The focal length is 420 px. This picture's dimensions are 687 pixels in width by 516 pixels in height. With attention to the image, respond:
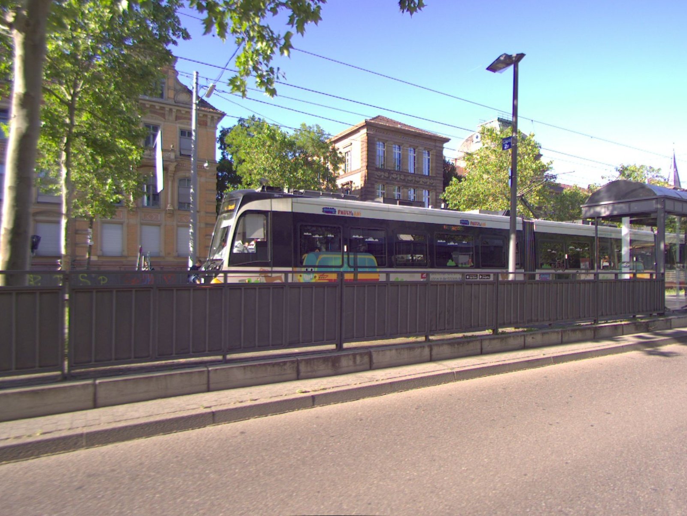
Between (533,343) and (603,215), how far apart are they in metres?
6.85

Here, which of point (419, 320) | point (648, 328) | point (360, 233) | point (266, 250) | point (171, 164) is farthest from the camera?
point (171, 164)

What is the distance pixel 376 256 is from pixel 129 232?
27.3m

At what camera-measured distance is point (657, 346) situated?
7.54m

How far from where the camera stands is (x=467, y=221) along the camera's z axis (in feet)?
52.9

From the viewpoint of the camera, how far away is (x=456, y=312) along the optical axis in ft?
20.7

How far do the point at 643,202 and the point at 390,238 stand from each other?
6894 millimetres

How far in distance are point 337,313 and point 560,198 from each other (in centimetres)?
4890

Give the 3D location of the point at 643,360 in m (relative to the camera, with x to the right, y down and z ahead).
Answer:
(4.62, 1.51, 6.54)

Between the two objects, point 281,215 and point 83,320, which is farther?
point 281,215

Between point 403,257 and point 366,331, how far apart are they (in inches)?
361

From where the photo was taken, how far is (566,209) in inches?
1831

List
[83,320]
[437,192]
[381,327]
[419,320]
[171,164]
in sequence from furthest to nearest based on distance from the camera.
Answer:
1. [437,192]
2. [171,164]
3. [419,320]
4. [381,327]
5. [83,320]

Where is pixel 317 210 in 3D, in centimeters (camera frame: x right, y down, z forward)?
(-79, -138, 1278)

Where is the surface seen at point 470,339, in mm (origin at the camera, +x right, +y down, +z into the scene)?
(1870, 1142, 6220)

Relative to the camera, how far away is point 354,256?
13350mm

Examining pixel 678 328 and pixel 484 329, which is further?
pixel 678 328

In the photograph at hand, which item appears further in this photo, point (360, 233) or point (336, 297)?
point (360, 233)

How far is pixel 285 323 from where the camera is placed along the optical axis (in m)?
4.85

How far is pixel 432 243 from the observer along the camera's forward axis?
15.2 meters

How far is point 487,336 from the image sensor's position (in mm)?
6386

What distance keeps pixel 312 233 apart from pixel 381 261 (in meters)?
2.92

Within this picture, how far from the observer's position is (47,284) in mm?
3644
